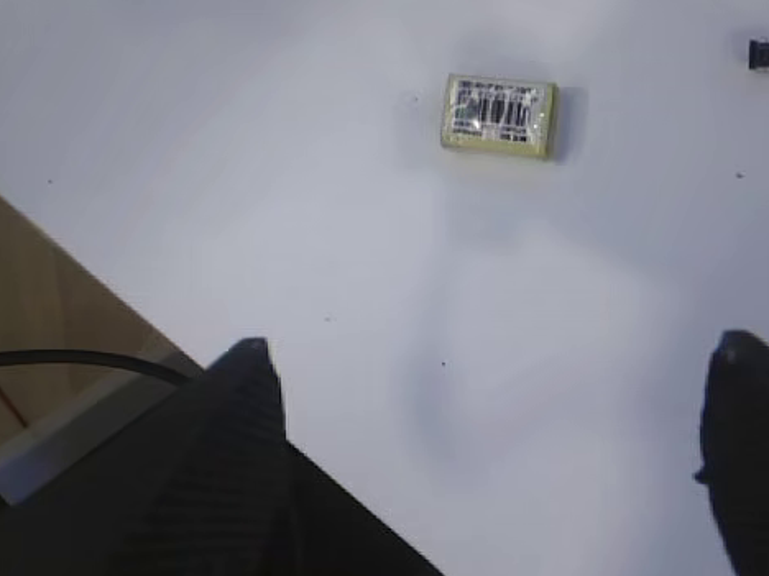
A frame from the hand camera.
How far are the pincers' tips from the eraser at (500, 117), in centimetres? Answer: About 11.8 cm
